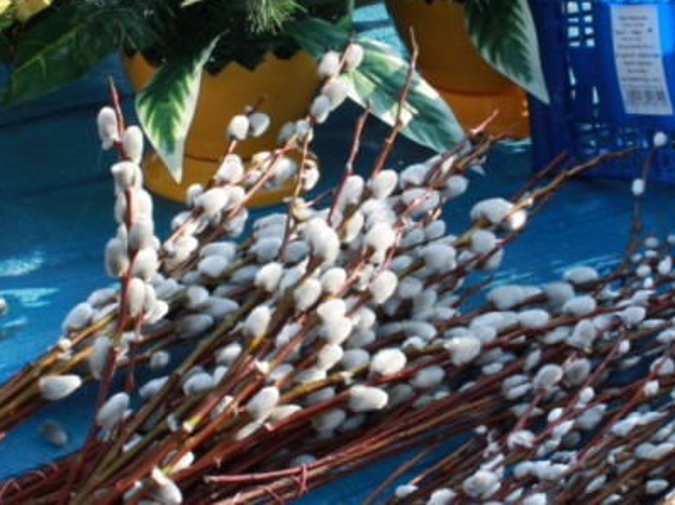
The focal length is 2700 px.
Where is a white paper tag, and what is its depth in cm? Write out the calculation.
Location: (640, 60)
Endpoints: (630, 4), (648, 116)
Span in pixels = √((648 - 630)² + (116 - 4)²) = 113 px
Real span ≈ 8.0 cm
Distance = focal length × real span / span in pixels = 2700 × 8.0 / 113 = 191.2 cm
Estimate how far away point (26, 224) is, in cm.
191.2
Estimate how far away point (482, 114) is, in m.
2.04
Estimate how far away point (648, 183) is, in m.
1.96
